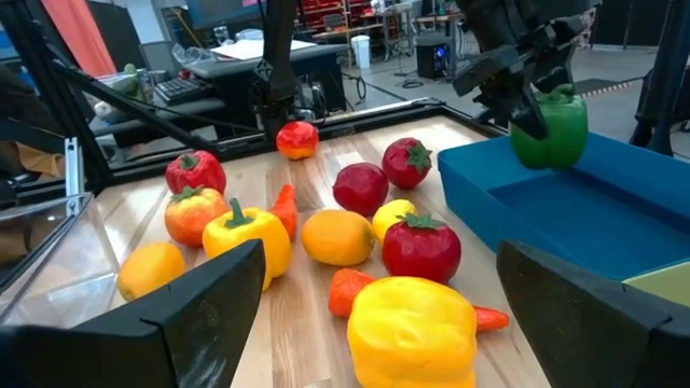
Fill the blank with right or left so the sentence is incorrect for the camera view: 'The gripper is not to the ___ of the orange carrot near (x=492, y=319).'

left

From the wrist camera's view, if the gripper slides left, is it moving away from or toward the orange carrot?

away from

